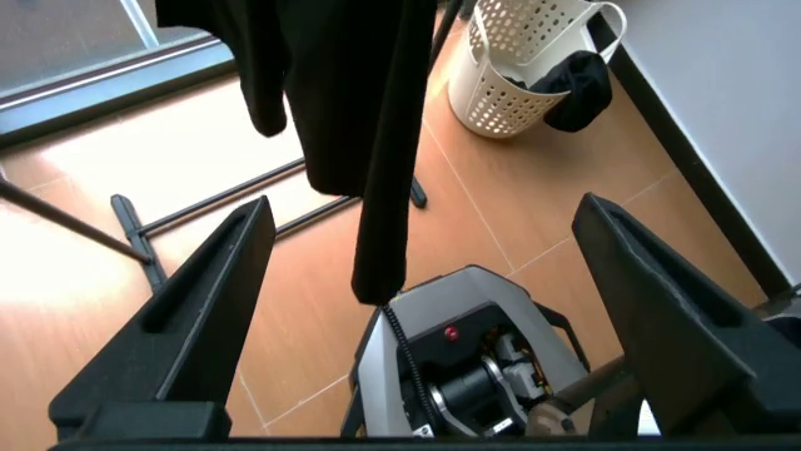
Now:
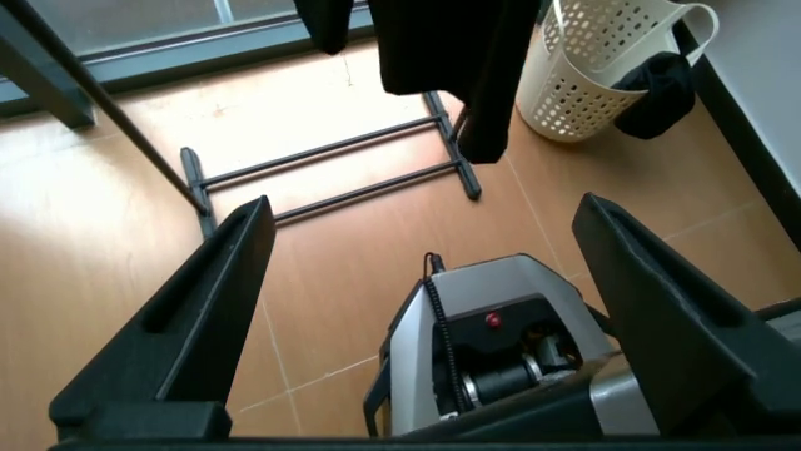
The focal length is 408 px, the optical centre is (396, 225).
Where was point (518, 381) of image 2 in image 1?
[480, 383]
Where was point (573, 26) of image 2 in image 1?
[497, 25]
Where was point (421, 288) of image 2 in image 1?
[380, 315]
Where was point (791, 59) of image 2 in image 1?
[689, 44]
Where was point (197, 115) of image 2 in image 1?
[121, 156]
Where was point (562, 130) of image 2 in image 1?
[496, 129]
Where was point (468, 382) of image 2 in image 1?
[435, 392]
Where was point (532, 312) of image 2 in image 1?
[486, 319]
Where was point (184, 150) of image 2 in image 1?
[115, 198]
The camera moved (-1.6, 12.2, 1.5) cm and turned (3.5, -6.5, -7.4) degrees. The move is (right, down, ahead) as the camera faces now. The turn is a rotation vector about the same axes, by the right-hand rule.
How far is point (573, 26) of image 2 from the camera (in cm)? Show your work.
In image 1: (497, 25)
Lens distortion: small
Without the rotation = (497, 25) rotated by (-3.5, 6.5, 7.4) degrees = (568, 66)
Parallax in y = 66 − 26 = 40 px
Pixels from centre = 66 − 225 = -159 px
Depth = (focal length × move down − pixels from centre × move ahead) / parallax = (408 × 12.2 − (-159) × 1.5) / 40 = (4977.6 − (-238.5)) / 40 = 5216.1 / 40 = 130.4 cm
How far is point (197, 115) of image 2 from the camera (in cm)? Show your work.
In image 1: (121, 156)
Lens distortion: small
Without the rotation = (121, 156) rotated by (-3.5, 6.5, 7.4) degrees = (195, 156)
Parallax in y = 156 − 115 = 41 px
Pixels from centre = 156 − 225 = -69 px
Depth = (focal length × move down − pixels from centre × move ahead) / parallax = (408 × 12.2 − (-69) × 1.5) / 41 = (4977.6 − (-103.5)) / 41 = 5081.1 / 41 = 123.9 cm
